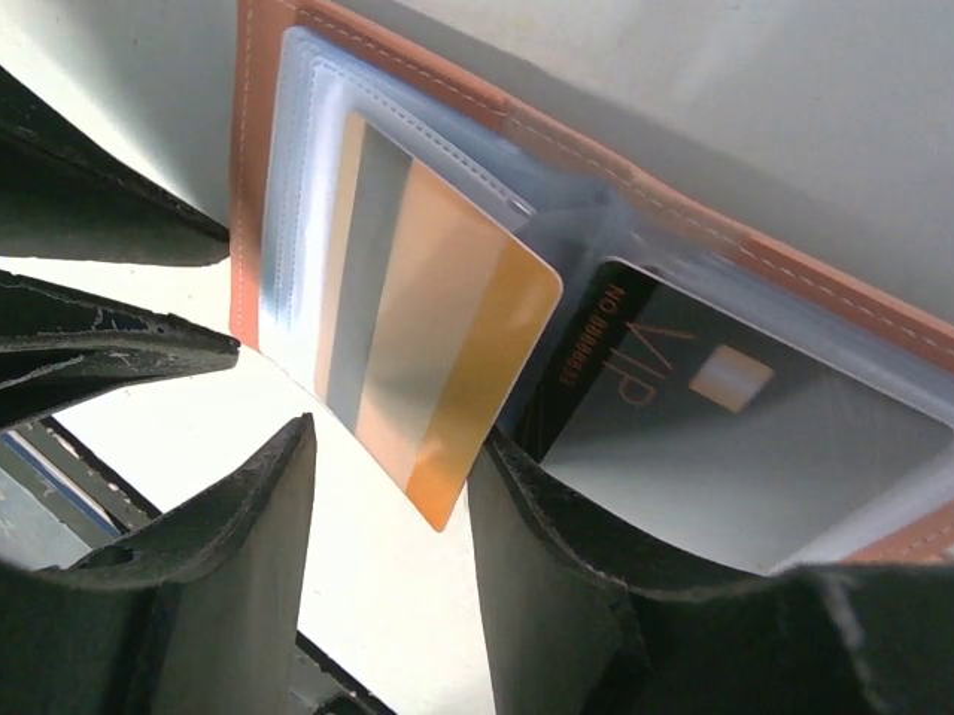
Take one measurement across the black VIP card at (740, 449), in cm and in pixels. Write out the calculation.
True span ≈ 6.2 cm
Edges: (553, 355), (856, 508)
Span in pixels = √((856 - 553)² + (508 - 355)²) = 339 px
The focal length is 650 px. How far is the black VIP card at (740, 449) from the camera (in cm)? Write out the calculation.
Distance from the camera = focal length · true span / span in pixels = 650 · 6.2 / 339 = 11.9 cm
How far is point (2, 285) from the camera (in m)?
0.11
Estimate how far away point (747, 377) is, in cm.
11.4
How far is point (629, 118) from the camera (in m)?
0.10
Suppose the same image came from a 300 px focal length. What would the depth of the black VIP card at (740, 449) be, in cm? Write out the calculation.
Distance from the camera = focal length · true span / span in pixels = 300 · 6.2 / 339 = 5.5 cm
